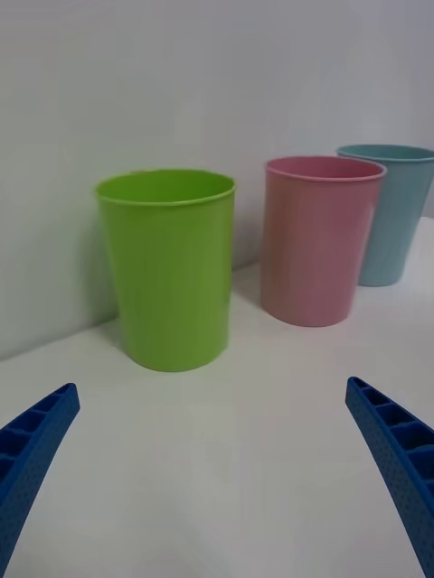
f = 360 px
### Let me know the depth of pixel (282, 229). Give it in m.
about 0.484 meters

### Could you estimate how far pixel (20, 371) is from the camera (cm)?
about 46.0 centimeters

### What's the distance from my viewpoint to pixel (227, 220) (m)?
about 0.398 meters

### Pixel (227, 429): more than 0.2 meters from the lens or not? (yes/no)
yes

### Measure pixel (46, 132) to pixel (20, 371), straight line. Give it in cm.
about 30.0 centimeters

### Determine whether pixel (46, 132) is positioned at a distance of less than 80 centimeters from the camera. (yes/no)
yes

